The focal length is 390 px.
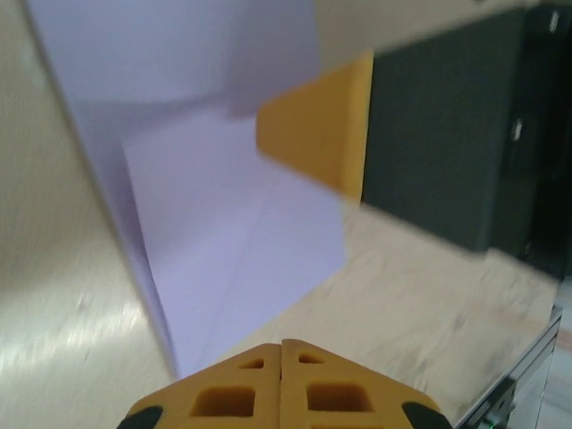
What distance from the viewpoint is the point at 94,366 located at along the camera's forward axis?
0.393 ft

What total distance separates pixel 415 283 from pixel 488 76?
19.1 centimetres

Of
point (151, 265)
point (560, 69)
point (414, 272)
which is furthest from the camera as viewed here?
point (414, 272)

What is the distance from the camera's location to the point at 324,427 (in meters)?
0.058

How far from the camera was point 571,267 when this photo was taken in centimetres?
9.3

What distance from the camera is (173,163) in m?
0.124

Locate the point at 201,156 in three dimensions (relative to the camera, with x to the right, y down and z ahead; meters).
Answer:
(-0.029, -0.020, 0.130)

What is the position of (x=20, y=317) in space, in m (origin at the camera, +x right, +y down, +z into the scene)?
(-0.073, 0.028, 0.103)

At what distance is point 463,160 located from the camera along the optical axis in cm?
9.0

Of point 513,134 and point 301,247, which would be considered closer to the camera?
point 513,134

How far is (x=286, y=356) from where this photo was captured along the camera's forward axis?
8.1 centimetres

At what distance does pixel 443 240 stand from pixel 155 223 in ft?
0.282

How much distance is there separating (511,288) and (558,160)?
366 millimetres

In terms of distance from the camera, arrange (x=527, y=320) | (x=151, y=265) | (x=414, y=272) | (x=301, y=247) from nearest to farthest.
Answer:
(x=151, y=265) < (x=301, y=247) < (x=414, y=272) < (x=527, y=320)

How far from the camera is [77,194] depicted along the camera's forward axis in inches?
4.19

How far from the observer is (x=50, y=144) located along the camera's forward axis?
0.099m

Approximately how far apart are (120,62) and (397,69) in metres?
0.075

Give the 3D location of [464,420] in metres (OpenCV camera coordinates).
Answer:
(0.182, 0.211, 0.394)

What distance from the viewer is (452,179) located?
0.091 meters

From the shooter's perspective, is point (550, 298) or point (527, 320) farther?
point (550, 298)

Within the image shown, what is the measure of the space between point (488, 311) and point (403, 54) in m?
0.353

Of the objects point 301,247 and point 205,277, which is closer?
point 205,277

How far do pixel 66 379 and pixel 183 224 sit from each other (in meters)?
0.059
